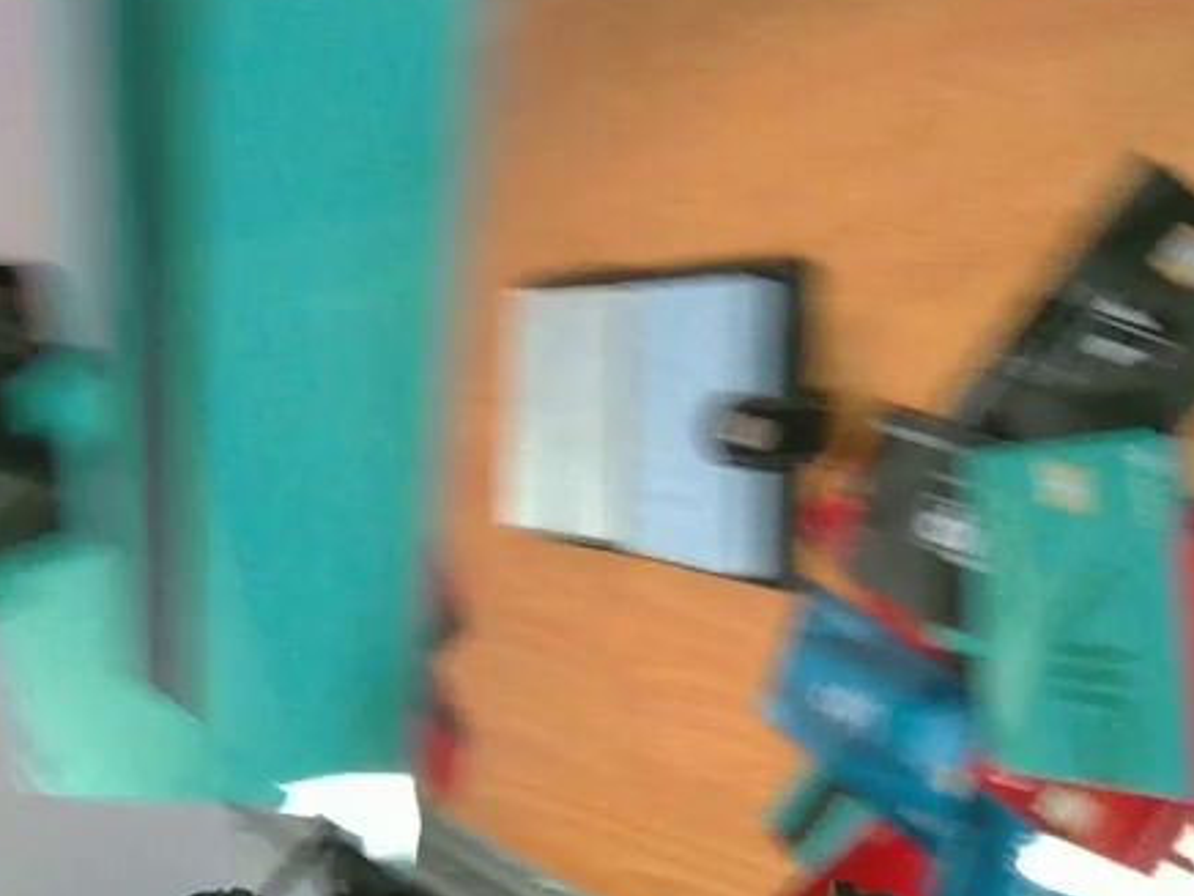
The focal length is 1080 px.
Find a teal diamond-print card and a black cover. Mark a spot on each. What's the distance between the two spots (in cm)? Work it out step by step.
Teal diamond-print card: pixel (1074, 601), depth ≈ 26.5 cm
Black cover: pixel (1173, 300), depth ≈ 24.1 cm
Offset in the image plane ≈ 7.0 cm
Depth offset = 26.5 - 24.1 = 2.4 cm
Total distance = √(offset in the image plane² + depth offset²) = √(7.0² + 2.4²) = 7.4 cm
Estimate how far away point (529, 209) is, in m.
0.45
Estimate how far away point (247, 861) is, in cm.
85.9
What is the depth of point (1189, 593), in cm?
24.2
